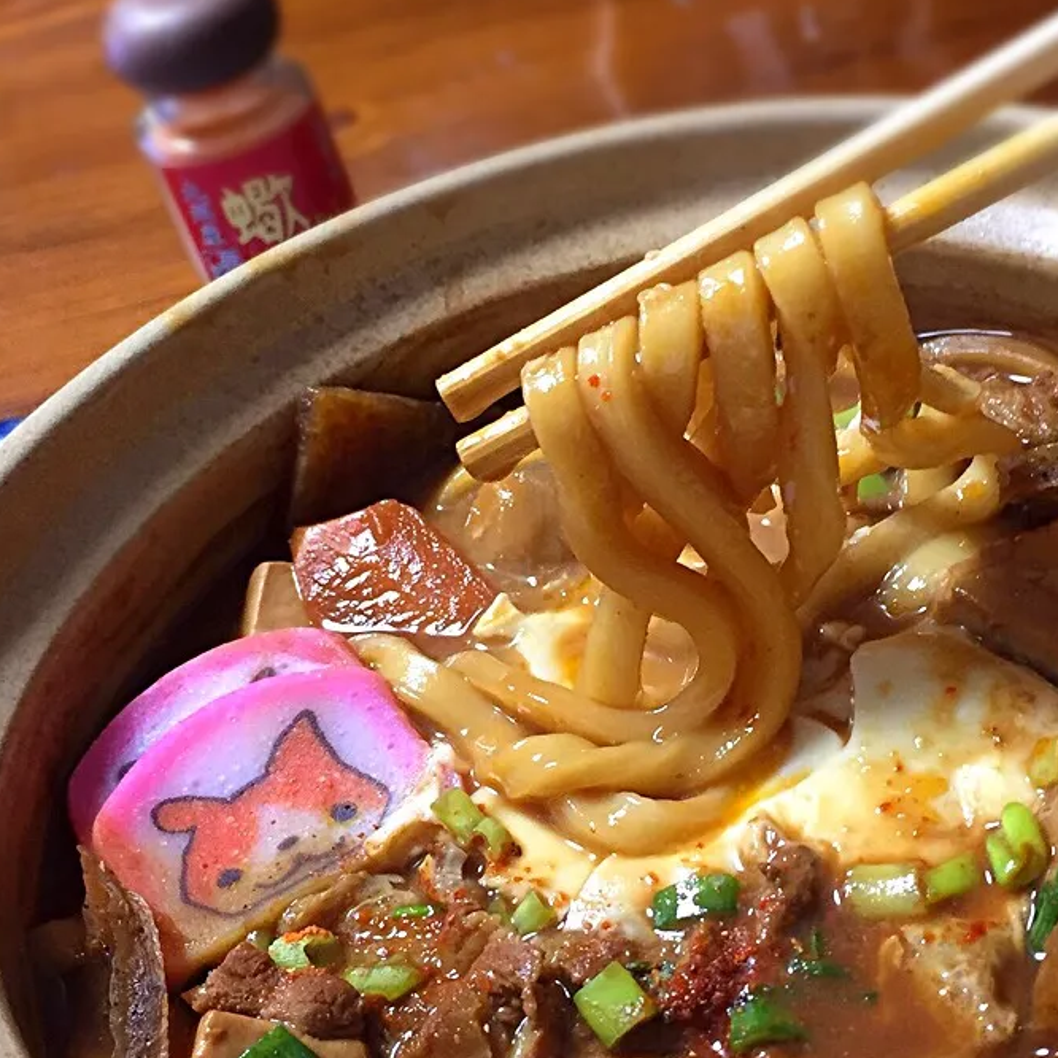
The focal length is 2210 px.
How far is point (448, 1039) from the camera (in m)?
0.298
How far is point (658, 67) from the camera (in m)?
0.513
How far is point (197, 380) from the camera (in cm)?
35.5
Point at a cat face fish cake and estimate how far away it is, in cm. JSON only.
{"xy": [262, 806], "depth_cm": 32.4}
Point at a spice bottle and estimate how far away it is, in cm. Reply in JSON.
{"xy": [223, 111], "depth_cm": 40.5}
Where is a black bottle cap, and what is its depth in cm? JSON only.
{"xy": [191, 27], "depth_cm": 38.5}
